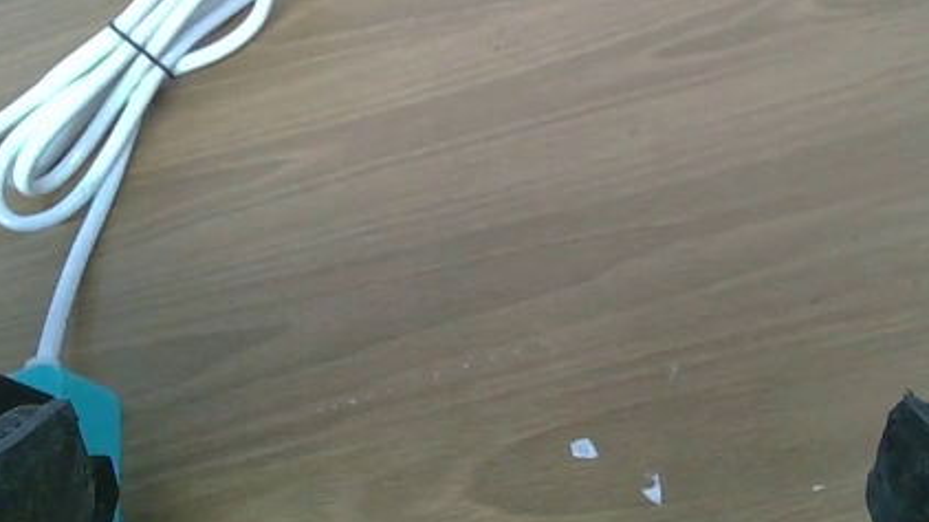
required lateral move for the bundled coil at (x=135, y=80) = left
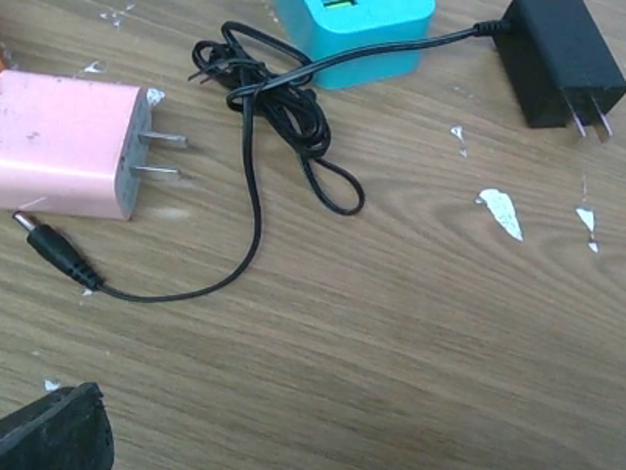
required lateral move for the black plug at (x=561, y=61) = right
